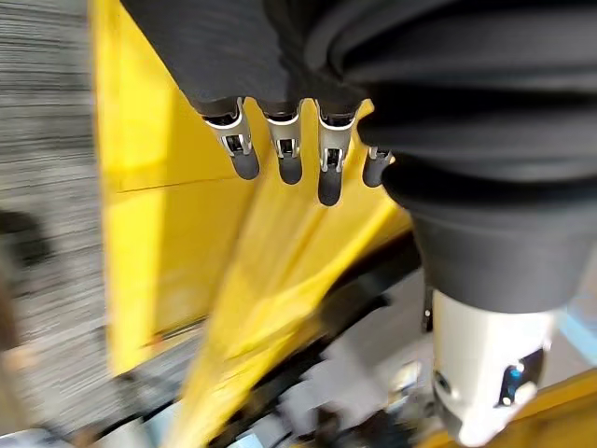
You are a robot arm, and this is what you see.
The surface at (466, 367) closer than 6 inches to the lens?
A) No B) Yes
B

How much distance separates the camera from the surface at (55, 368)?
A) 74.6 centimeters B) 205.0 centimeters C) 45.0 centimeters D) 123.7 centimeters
D

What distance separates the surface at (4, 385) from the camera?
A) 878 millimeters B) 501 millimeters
B

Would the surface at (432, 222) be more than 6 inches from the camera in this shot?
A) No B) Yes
A

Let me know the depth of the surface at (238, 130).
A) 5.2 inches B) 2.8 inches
A

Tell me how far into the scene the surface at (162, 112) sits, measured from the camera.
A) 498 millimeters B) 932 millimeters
A

